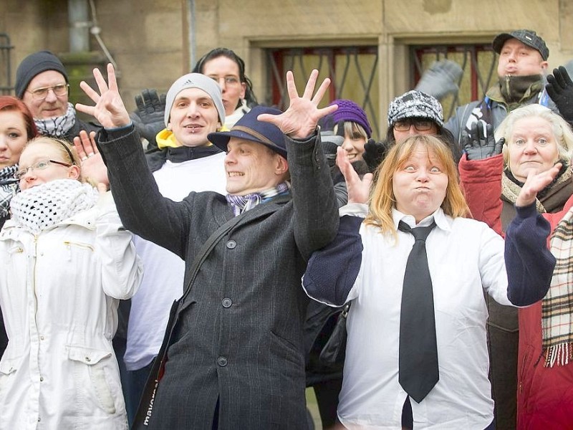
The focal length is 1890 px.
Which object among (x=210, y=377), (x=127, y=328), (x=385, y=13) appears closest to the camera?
(x=210, y=377)

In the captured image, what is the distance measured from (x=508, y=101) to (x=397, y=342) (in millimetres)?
3061

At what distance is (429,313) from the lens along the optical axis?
21.6ft

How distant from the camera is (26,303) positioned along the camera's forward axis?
7144 mm

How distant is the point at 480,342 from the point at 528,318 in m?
0.75

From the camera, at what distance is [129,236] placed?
7.20 metres

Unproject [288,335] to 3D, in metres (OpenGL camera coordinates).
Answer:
(0.01, -0.42, -6.59)

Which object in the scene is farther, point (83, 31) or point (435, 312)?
point (83, 31)

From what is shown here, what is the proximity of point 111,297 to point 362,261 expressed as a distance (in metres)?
1.12

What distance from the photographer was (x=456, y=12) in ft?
44.1

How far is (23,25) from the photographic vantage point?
14.9 m

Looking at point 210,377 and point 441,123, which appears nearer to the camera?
point 210,377

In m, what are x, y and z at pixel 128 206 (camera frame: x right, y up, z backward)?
(-0.55, 0.03, -6.56)

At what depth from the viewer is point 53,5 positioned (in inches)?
593

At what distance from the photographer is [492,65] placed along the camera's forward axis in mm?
14044

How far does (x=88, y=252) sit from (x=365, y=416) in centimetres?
133

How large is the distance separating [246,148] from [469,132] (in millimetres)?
1454

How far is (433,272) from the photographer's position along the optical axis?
670cm

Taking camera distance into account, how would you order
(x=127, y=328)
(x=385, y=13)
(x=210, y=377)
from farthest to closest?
1. (x=385, y=13)
2. (x=127, y=328)
3. (x=210, y=377)

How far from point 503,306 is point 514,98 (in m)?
1.81

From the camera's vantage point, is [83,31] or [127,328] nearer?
[127,328]

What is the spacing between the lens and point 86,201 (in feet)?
24.4

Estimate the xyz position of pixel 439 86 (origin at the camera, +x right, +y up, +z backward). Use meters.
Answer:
(0.79, 0.66, -9.70)
